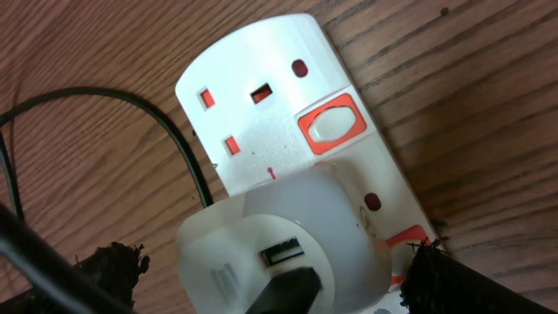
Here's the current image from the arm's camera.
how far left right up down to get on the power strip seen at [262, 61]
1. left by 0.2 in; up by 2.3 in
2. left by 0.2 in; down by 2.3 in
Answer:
1. left by 0.2 in; up by 2.3 in
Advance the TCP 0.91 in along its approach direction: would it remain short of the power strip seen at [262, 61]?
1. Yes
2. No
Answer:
1. Yes
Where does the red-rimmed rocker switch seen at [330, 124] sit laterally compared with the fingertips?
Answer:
Right by 0.8 in.
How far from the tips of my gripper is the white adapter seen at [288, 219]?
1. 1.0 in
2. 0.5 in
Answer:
1. 1.0 in
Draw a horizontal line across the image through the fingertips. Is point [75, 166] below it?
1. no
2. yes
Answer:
1. no
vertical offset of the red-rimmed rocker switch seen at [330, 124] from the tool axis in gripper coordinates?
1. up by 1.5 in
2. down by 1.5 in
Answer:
1. up by 1.5 in
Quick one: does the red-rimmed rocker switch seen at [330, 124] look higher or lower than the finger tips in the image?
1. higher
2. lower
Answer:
1. higher
